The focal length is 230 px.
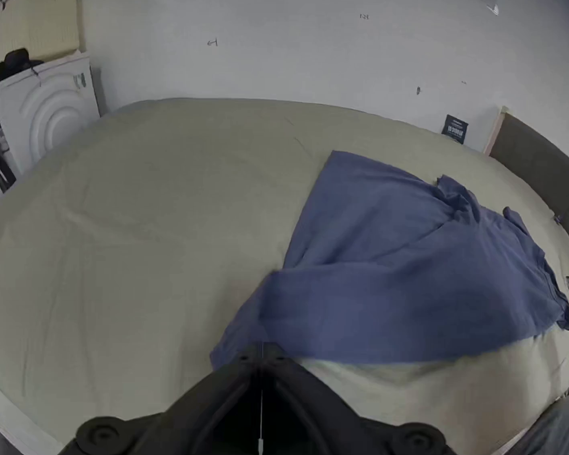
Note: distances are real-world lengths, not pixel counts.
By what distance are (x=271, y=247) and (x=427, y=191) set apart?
12.62 inches

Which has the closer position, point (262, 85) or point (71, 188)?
point (71, 188)

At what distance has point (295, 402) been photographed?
0.203 feet

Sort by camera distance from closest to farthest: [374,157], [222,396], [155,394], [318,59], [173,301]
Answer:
1. [222,396]
2. [155,394]
3. [173,301]
4. [374,157]
5. [318,59]

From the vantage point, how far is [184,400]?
5.5 centimetres

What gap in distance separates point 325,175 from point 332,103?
2.649ft

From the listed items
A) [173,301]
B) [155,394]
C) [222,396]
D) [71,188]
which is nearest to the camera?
[222,396]

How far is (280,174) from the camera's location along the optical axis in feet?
1.215

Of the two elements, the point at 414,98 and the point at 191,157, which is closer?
the point at 191,157

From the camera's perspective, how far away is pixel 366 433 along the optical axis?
4.4cm

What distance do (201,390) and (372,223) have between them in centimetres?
28.2

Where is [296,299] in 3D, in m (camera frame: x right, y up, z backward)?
(0.011, -0.066, -0.201)

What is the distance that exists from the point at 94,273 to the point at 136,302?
0.077 metres

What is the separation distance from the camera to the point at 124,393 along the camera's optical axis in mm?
120

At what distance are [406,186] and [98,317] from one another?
0.483m

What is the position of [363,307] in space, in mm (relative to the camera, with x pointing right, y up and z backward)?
(77, -75, -202)

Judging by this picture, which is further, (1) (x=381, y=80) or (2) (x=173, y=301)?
(1) (x=381, y=80)

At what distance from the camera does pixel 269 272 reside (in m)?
0.228

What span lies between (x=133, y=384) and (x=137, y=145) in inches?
19.94

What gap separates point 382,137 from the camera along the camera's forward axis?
2.094 ft

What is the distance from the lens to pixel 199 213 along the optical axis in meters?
0.284

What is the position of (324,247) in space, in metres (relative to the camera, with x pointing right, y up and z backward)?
(0.045, -0.022, -0.255)

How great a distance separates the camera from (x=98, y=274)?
0.644 feet
